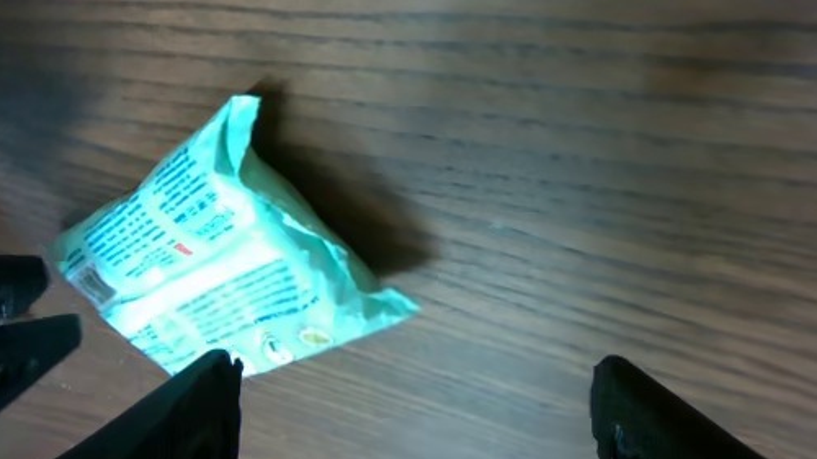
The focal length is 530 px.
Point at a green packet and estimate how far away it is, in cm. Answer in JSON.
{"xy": [211, 268], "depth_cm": 15.7}
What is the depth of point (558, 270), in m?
0.15
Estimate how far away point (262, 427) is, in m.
0.24
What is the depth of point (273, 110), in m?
0.15
